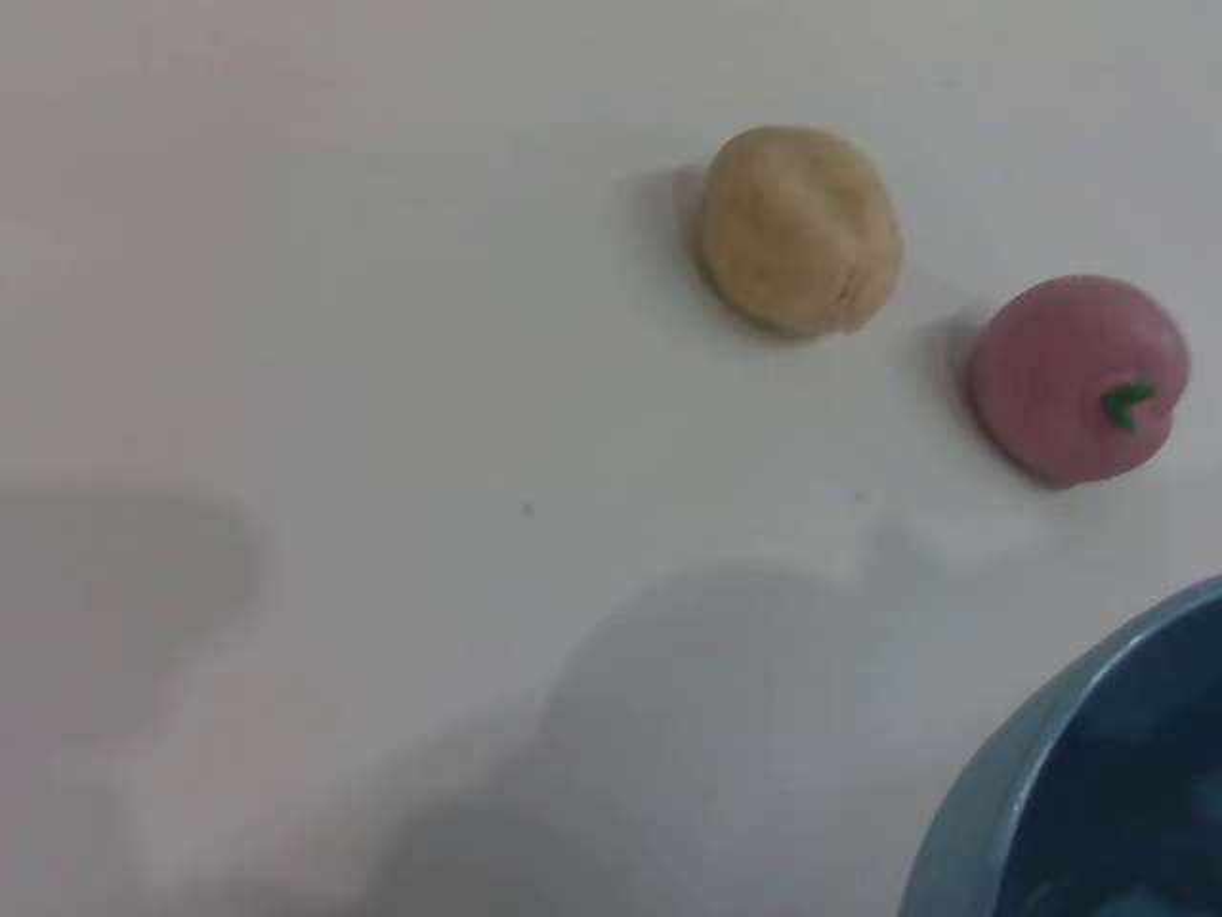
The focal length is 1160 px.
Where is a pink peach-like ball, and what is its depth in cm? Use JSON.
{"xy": [1068, 379], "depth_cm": 36.2}
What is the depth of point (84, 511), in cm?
24.2
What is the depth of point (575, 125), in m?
0.362
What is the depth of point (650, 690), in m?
0.283
